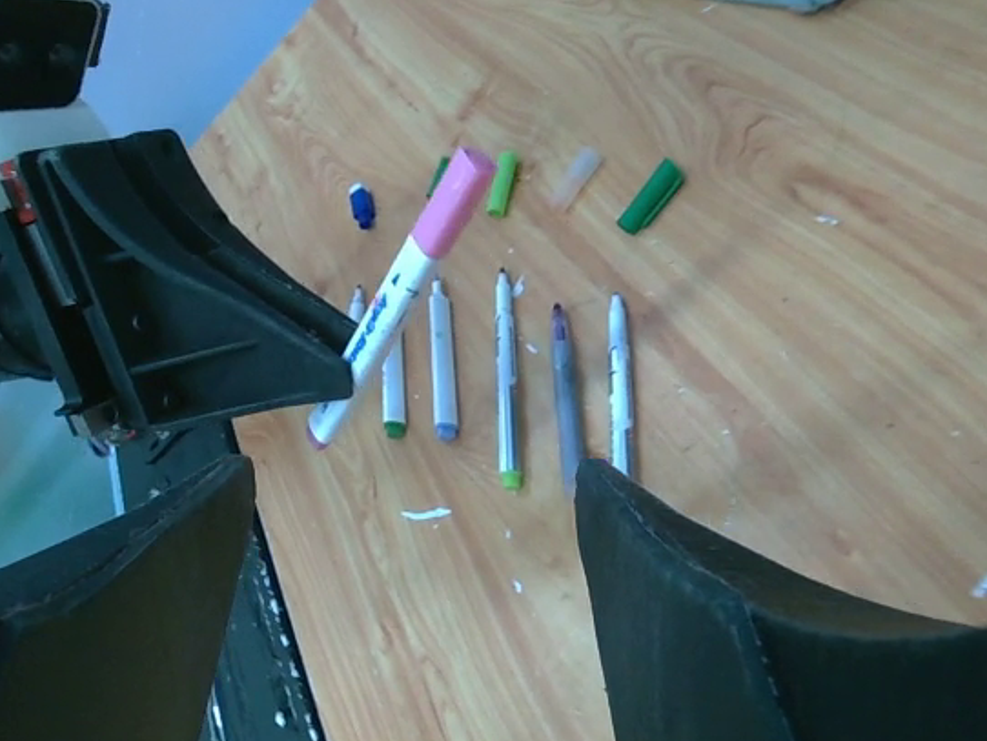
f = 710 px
pointing line of jaws within 37 millimetres of the pink cap seen at column 470, row 172
True or false?
Answer: True
Are my finger tips less than 400 millimetres off from the pen seen at column 567, row 408? True or false?
Answer: True
Which side of the fingers is the green cap seen at column 663, row 181 on, and how far over in millimeters?
Answer: Right 120 millimetres
